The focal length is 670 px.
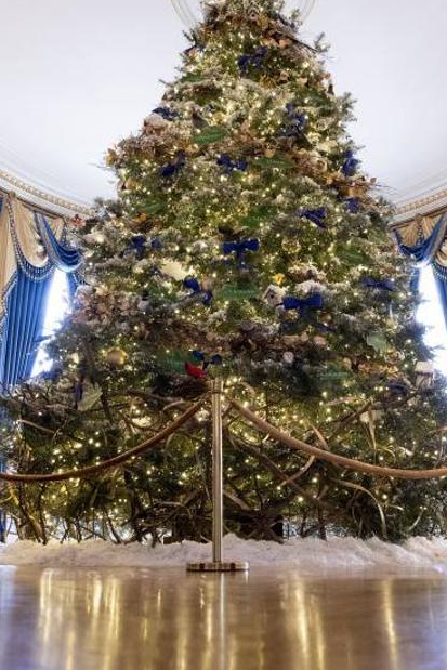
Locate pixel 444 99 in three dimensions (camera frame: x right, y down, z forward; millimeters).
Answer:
(2635, -2809, 8000)

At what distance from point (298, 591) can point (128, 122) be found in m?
8.23

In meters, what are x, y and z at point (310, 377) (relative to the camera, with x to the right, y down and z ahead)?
(0.44, 0.22, 3.41)

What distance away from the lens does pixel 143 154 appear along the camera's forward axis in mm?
4581

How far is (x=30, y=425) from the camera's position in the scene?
142 inches

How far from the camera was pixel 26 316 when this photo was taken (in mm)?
8810

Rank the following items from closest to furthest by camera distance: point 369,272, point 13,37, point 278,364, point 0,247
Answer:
1. point 278,364
2. point 369,272
3. point 13,37
4. point 0,247

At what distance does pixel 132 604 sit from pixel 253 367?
8.05 feet

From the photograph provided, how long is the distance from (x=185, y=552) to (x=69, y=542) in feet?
2.67

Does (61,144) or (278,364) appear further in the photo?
(61,144)

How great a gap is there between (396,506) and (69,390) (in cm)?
181

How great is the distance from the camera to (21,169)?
30.0ft

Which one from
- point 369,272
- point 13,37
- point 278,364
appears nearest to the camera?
point 278,364

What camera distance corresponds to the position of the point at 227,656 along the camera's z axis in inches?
19.9

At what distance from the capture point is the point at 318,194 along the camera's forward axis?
13.5ft

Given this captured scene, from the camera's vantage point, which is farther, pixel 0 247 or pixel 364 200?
pixel 0 247

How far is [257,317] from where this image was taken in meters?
3.58

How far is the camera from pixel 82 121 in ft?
28.1

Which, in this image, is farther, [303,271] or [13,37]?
[13,37]

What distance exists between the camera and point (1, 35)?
719 cm

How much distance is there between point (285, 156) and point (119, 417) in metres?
1.96

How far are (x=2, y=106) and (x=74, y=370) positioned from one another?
18.6 feet

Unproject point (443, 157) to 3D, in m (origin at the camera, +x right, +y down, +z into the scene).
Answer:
(2.97, -2.39, 9.02)
